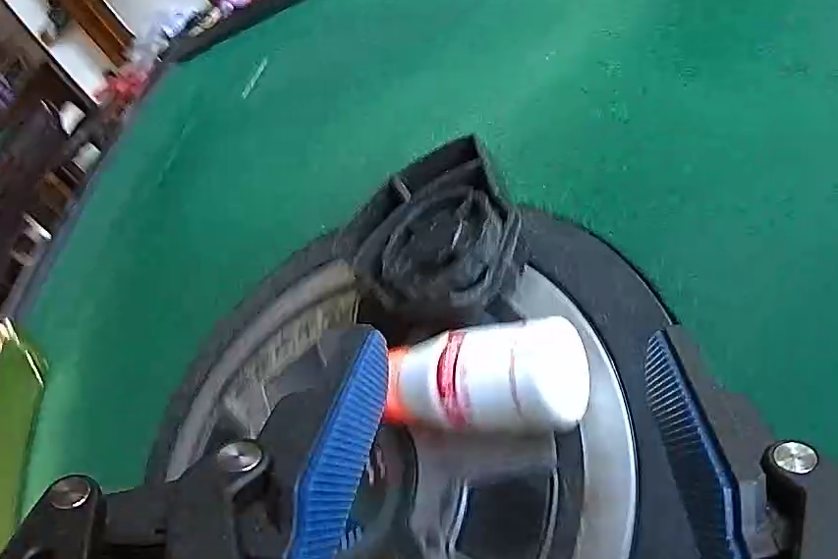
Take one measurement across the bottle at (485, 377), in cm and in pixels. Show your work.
Physical size: about 2.9 cm
Opposite edges: (480, 326), (492, 434)
Size in pixels = sqrt((492 - 480)^2 + (434 - 326)^2) = 109 px
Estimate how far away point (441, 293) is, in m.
0.172
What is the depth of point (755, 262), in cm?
16.1
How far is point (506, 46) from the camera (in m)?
0.290
